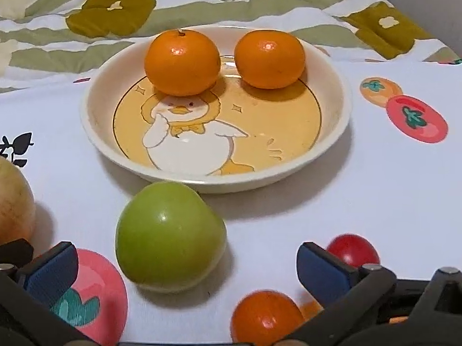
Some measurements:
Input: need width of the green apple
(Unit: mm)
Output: 51 millimeters.
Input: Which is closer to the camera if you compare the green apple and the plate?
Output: The green apple.
